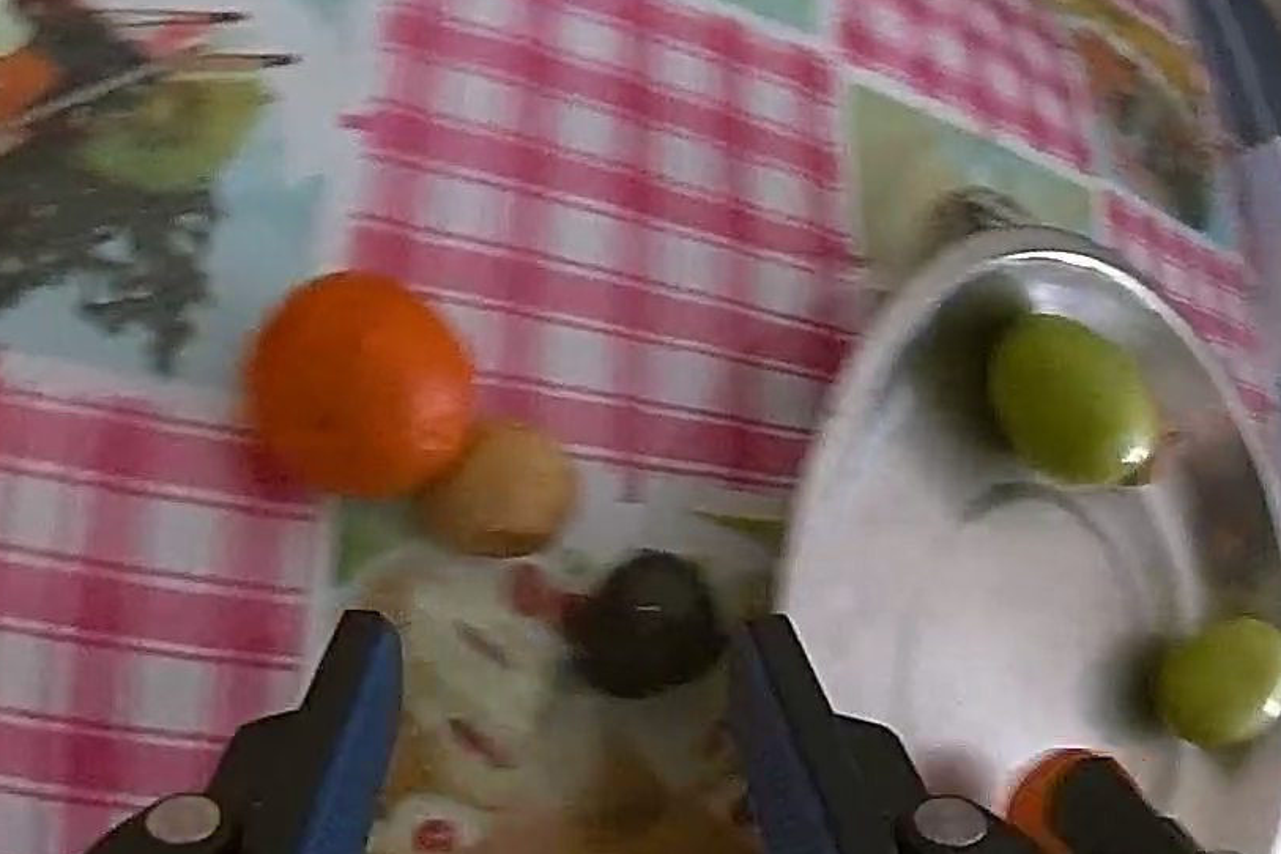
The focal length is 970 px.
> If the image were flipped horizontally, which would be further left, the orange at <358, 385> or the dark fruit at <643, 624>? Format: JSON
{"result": "the dark fruit"}
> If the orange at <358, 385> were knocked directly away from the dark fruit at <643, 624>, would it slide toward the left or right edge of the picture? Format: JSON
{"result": "left"}
